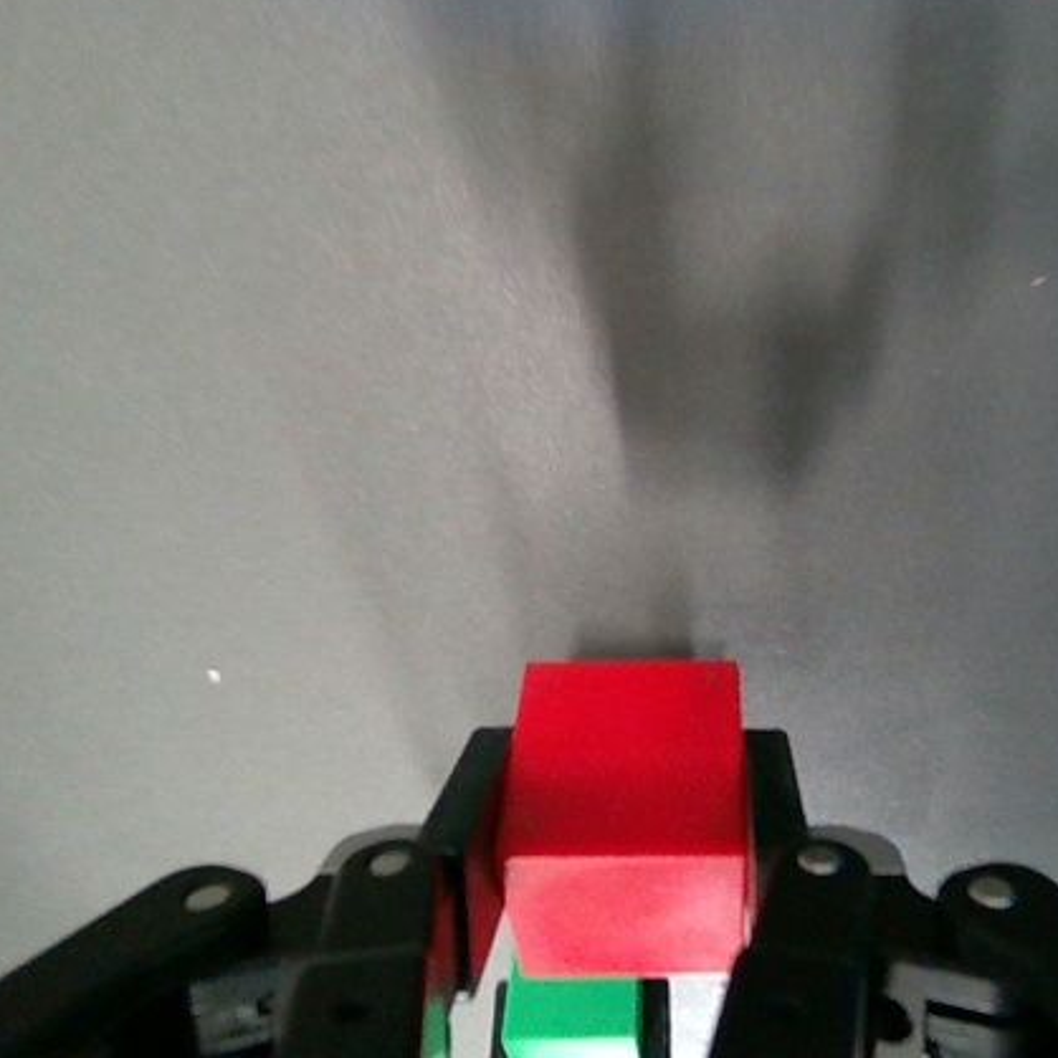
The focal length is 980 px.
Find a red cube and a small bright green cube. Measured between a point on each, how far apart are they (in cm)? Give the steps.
Red cube: at (623, 841), depth ≈ 13.0 cm
Small bright green cube: at (591, 1021), depth ≈ 19.2 cm
Gap in the image plane ≈ 6.1 cm
Depth gap = 19.2 - 13.0 = 6.2 cm
Distance = √(gap in the image plane² + depth gap²) = √(6.1² + 6.2²) = 8.7 cm
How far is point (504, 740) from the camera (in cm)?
15.9
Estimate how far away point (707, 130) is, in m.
0.156
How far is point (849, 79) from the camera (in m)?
0.151
